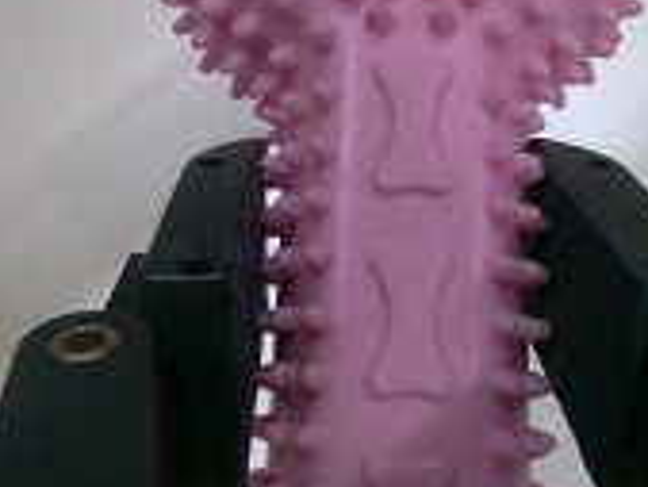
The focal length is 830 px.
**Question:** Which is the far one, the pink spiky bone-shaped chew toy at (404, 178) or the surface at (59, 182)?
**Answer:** the surface at (59, 182)

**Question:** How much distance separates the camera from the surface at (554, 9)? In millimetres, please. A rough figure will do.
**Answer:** 90 millimetres

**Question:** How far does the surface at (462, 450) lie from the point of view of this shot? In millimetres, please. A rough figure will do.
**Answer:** 78 millimetres

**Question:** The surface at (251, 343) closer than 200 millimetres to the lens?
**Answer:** yes

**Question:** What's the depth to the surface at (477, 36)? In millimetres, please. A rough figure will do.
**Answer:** 88 millimetres

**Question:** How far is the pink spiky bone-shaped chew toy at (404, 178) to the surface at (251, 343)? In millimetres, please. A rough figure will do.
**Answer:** 23 millimetres

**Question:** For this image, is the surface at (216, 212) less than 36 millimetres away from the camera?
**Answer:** no

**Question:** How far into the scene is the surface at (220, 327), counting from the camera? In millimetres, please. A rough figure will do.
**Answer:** 75 millimetres

